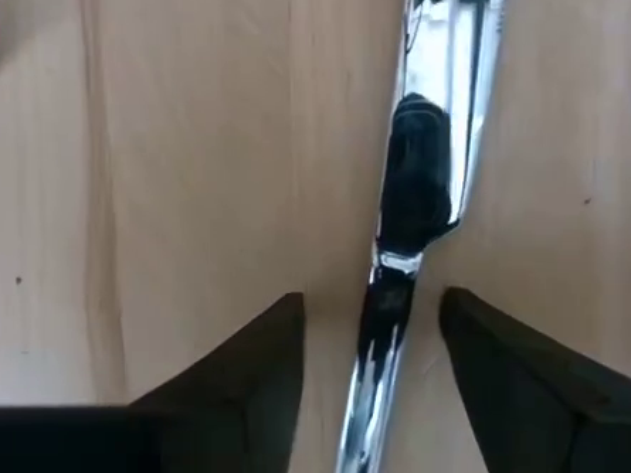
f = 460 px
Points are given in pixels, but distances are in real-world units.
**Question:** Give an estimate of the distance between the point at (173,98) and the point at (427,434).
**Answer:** 7.0 centimeters

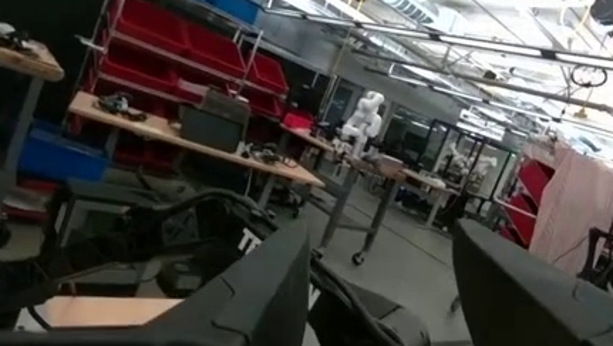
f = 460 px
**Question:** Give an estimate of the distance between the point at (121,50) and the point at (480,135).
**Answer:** 369.6 centimeters

